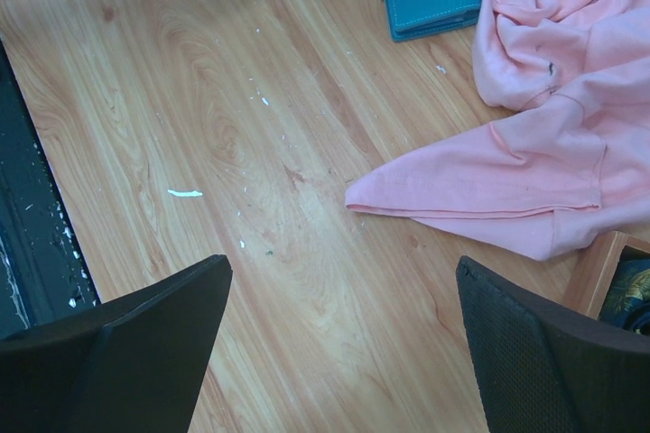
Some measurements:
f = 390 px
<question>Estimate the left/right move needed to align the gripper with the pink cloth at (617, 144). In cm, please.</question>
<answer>The lateral offset of the pink cloth at (617, 144) from the gripper fingertips is 18.4 cm right.</answer>
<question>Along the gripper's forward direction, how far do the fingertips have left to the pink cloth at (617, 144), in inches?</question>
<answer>The forward distance from the fingertips along the approach axis to the pink cloth at (617, 144) is 4.9 in.</answer>
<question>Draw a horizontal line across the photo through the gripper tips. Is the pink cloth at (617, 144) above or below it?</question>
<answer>In the photo, the pink cloth at (617, 144) is above the gripper tips.</answer>
